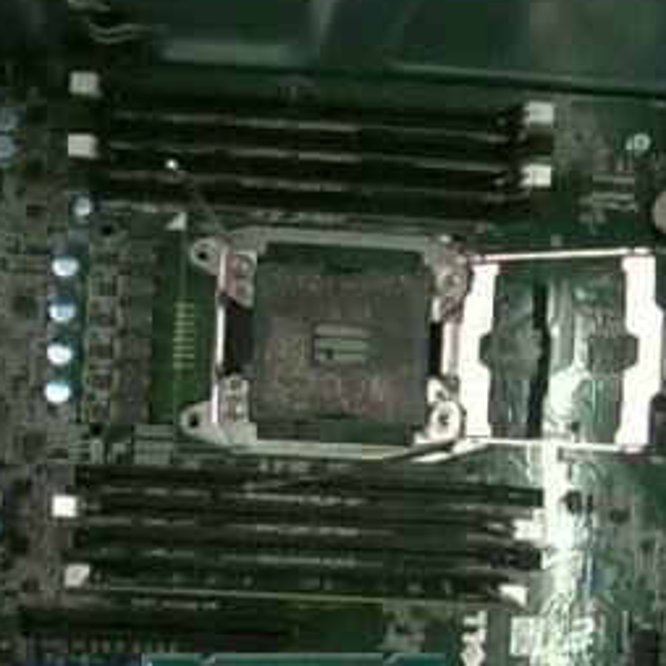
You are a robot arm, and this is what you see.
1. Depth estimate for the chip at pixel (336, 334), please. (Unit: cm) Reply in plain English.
From the viewpoint of this photo, the chip at pixel (336, 334) is 34.7 cm away.
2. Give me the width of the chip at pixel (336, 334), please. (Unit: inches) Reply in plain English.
From the image, the width of the chip at pixel (336, 334) is estimated at 2.3 in.
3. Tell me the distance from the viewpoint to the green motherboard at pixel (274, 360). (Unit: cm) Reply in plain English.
From the viewpoint of this photo, the green motherboard at pixel (274, 360) is 34.5 cm away.
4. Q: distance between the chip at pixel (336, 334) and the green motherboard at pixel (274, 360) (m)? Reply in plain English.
Going straight from the chip at pixel (336, 334) to the green motherboard at pixel (274, 360) covers 0.023 m.
